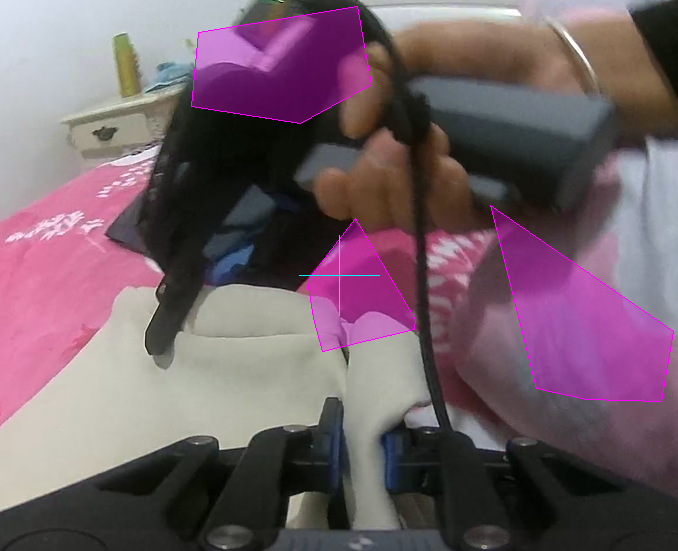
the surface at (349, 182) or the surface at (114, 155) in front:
surface at (349, 182)
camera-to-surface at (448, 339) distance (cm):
23
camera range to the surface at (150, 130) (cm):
119
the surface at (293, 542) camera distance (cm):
6
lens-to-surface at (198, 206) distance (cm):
16
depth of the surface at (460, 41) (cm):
14
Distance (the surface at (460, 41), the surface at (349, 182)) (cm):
7
